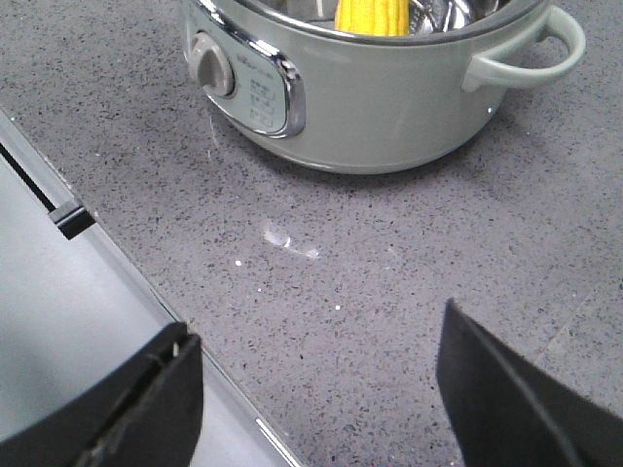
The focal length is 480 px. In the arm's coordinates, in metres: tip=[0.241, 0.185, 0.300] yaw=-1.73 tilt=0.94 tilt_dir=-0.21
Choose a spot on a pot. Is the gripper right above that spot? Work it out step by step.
Pot: pixel (389, 97)
Spot straight below the gripper: (302, 458)
Offset right in the image ≈ 0.048 m
Offset up in the image ≈ 0.172 m
Image right, in the arm's axes = (cos(yaw), sin(yaw)) = (cos(-1.73), sin(-1.73)) = (-0.159, -0.987)
Image up, in the arm's axes = (-sin(yaw), cos(yaw)) = (0.987, -0.159)
Move = offset right × image right + offset up × image up = 0.048 × (-0.159, -0.987) + 0.172 × (0.987, -0.159) = (0.162, -0.075) m
New position = tip + move = (0.241, 0.185) + (0.162, -0.075) = (0.403, 0.110) m
Distance to move = √(0.162² + (-0.075)²) = 0.179 m
Lined up (within 0.02 m)? 0.179 ≥ 0.02, so no
